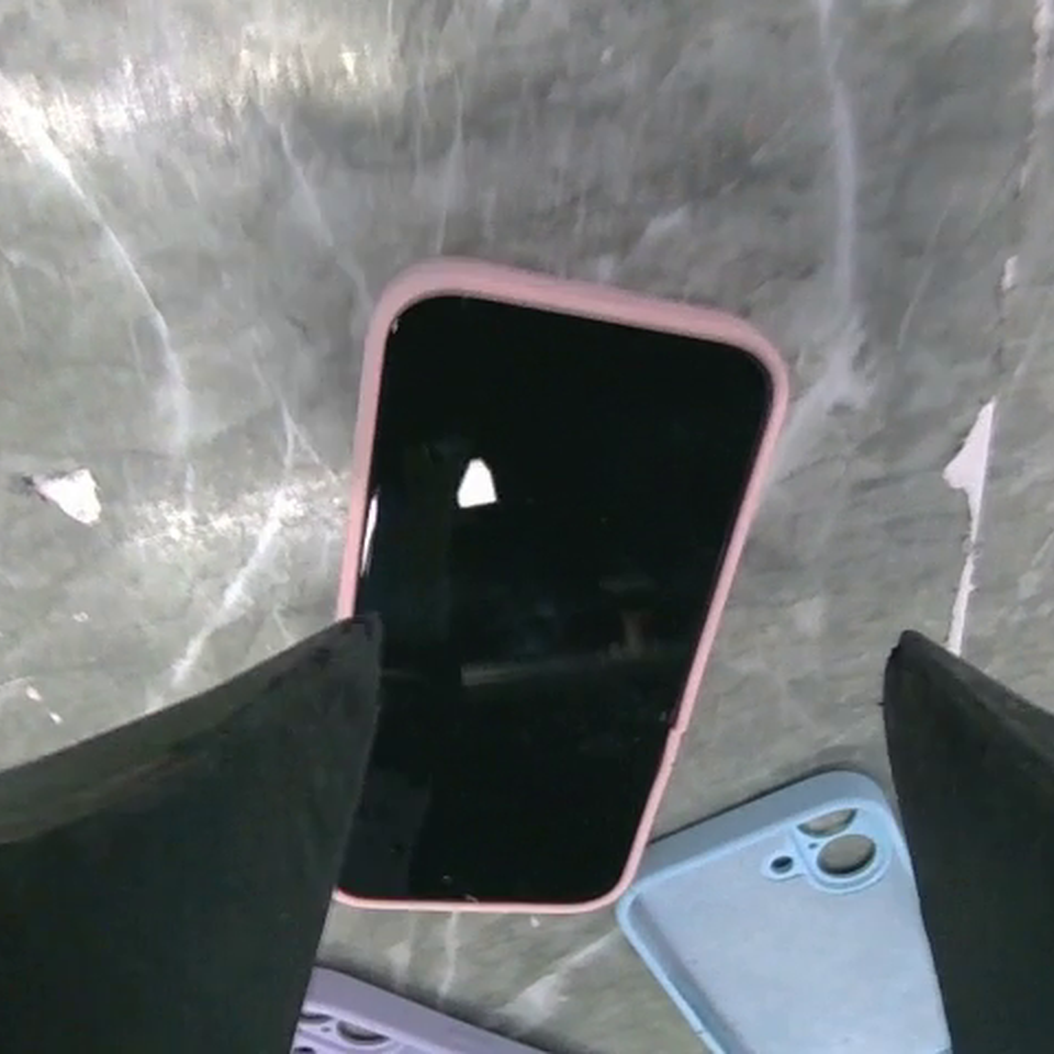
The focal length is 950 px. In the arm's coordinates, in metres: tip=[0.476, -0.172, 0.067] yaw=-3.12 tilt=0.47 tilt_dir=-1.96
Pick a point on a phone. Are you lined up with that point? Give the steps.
Phone: pixel (572, 405)
Spot straight below the gripper: (599, 536)
Offset right in the picture ≈ -0.004 m
Offset up in the picture ≈ 0.027 m
Picture right, in the arm's axes = (cos(yaw), sin(yaw)) = (cos(-3.12), sin(-3.12)) = (-1.000, -0.022)
Picture up, in the arm's axes = (-sin(yaw), cos(yaw)) = (0.022, -1.000)
Move = offset right * picture right + offset up * picture up = -0.004 * (-1.000, -0.022) + 0.027 * (0.022, -1.000) = (0.005, -0.027) m
New position = tip + move = (0.476, -0.172) + (0.005, -0.027) = (0.481, -0.199) m
Distance to move = sqrt(0.005^2 + (-0.027)^2) = 0.027 m
Lined up (within 0.02 m)? 0.027 >= 0.02, so no
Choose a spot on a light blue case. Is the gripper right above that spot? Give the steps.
Light blue case: pixel (771, 932)
Spot straight below the gripper: (599, 536)
Offset right in the picture ≈ 0.048 m
Offset up in the picture ≈ -0.136 m
Picture right, in the arm's axes = (cos(yaw), sin(yaw)) = (cos(-3.12), sin(-3.12)) = (-1.000, -0.022)
Picture up, in the arm's axes = (-sin(yaw), cos(yaw)) = (0.022, -1.000)
Move = offset right * picture right + offset up * picture up = 0.048 * (-1.000, -0.022) + (-0.136) * (0.022, -1.000) = (-0.051, 0.135) m
New position = tip + move = (0.476, -0.172) + (-0.051, 0.135) = (0.425, -0.037) m
Distance to move = sqrt((-0.051)^2 + 0.135^2) = 0.144 m
Lined up (within 0.02 m)? 0.144 >= 0.02, so no
